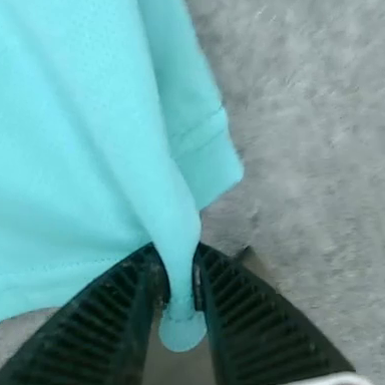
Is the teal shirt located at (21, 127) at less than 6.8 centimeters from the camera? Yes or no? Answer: no
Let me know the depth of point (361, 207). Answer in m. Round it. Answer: roughly 0.21 meters
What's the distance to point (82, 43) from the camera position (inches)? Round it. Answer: roughly 5 inches
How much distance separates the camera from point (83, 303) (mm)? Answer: roughly 103 millimeters
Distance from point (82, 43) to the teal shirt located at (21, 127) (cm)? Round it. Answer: roughly 4 centimeters
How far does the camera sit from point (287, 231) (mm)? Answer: roughly 210 millimeters
